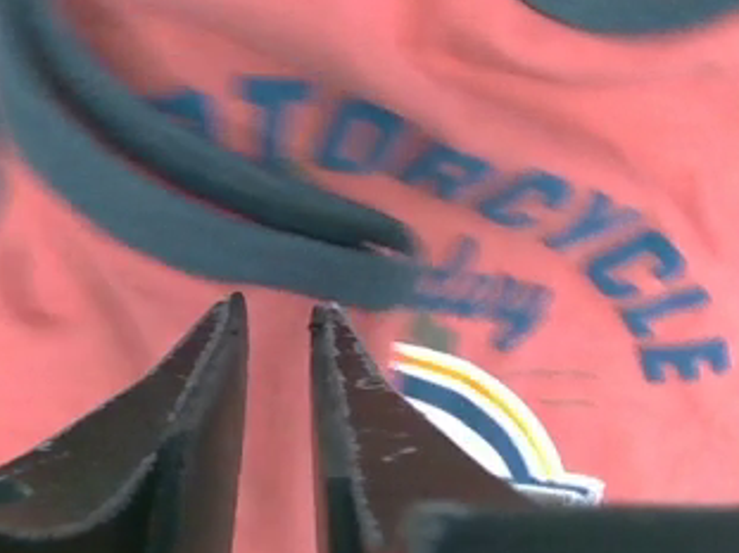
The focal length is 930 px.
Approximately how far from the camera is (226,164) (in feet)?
0.696

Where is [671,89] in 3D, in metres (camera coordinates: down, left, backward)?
(-0.055, -0.087, -0.271)

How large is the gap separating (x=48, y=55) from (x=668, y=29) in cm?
15.1

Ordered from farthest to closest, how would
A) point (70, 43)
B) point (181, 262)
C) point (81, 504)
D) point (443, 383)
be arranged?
point (443, 383) → point (181, 262) → point (70, 43) → point (81, 504)

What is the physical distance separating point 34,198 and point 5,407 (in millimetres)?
52

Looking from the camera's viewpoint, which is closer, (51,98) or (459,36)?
(51,98)

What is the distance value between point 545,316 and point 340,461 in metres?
0.203

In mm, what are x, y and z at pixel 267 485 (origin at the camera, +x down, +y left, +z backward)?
(54, 27, -244)

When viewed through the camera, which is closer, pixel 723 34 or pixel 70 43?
pixel 70 43

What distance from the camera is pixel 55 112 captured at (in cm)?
19.5

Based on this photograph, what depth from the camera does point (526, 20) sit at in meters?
0.235

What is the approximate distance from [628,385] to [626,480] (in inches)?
1.29

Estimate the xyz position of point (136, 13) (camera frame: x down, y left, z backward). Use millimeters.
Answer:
(-59, 52, -203)

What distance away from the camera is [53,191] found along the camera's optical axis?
20.3 centimetres

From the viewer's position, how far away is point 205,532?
102 millimetres

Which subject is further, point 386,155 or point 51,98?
point 386,155

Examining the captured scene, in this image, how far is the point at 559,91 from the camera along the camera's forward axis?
24.8 cm

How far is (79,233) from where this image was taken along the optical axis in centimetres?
20.8

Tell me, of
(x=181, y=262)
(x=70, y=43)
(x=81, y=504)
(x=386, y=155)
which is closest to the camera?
(x=81, y=504)

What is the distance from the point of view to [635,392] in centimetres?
30.4

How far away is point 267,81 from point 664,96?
0.401 feet

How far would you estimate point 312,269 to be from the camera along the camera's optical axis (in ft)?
0.732

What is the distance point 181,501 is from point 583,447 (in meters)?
0.238
